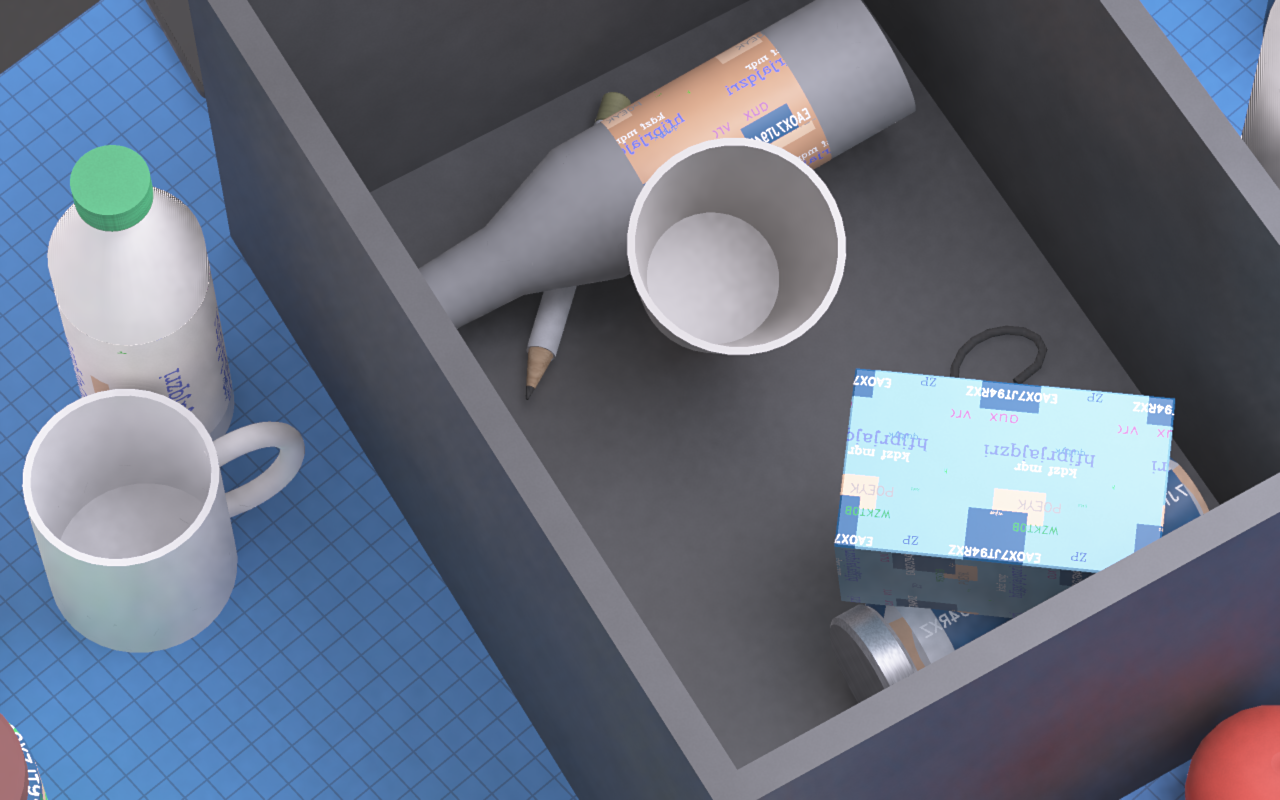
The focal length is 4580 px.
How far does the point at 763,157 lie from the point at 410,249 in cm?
19.2

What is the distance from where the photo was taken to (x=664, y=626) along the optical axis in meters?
1.835

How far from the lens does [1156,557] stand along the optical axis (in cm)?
160.9

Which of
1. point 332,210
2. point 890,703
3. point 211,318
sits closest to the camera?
point 890,703

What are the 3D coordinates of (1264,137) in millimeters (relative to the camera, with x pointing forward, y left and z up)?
(1713, -233, 98)

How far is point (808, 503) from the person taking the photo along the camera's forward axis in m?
1.858

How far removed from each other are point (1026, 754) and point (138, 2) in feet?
1.787

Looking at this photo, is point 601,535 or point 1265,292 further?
point 601,535

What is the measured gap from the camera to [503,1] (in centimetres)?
185.2

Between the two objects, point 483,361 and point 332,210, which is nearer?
point 332,210

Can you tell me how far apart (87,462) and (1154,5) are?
0.501 metres

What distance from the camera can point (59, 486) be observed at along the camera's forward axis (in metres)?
1.825

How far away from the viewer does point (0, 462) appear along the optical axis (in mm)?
1872

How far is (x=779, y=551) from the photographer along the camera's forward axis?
1849 mm

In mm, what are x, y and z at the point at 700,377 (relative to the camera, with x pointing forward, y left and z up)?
(1884, -25, 9)

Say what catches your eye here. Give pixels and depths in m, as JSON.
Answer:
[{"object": "box", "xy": [993, 490], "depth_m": 1.710}]

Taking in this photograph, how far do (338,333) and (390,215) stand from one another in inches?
5.24

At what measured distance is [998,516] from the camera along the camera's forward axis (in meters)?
1.706
